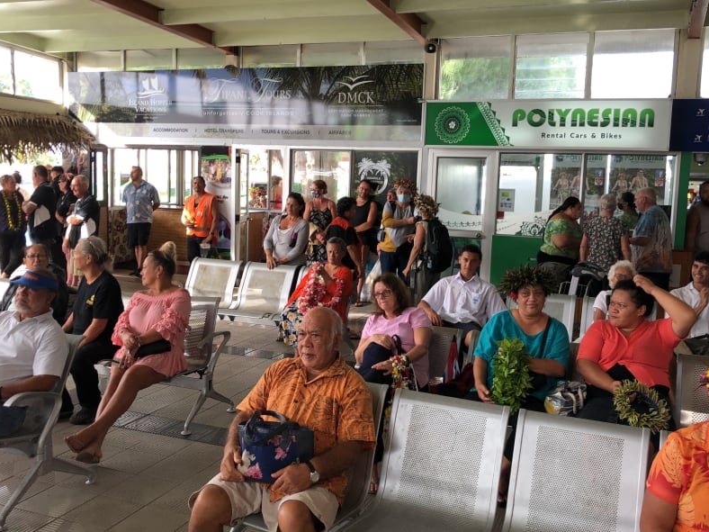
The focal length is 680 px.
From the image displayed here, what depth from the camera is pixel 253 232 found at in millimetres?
12719

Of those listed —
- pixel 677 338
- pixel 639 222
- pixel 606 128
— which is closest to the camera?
pixel 677 338

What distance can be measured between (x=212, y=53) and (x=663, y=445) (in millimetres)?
12476

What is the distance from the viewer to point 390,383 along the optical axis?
4110 mm

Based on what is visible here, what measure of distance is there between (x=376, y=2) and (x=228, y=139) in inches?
170

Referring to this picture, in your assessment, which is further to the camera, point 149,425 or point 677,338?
point 149,425

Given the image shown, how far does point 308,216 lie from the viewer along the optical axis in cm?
941

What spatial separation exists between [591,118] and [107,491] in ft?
28.7

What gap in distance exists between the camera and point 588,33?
1062 centimetres

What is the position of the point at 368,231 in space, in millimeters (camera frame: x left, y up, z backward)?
(-217, 526, -10529)

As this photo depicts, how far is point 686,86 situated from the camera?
10.1m

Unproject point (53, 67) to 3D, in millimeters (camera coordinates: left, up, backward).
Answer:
(6244, 4109, -14330)

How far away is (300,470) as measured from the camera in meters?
2.86

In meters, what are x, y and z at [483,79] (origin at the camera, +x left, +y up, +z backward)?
(-2.12, 3.05, -11.17)

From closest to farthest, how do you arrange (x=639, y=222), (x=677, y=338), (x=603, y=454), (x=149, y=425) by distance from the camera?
(x=603, y=454) < (x=677, y=338) < (x=149, y=425) < (x=639, y=222)

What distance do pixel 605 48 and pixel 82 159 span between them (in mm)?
10203

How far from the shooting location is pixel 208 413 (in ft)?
18.1

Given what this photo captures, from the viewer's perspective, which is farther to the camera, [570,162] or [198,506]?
[570,162]

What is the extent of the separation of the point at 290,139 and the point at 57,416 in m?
8.99

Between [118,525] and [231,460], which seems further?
[118,525]

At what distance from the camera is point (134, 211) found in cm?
1176

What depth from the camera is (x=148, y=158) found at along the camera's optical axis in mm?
14110

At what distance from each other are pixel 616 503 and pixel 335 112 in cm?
1003
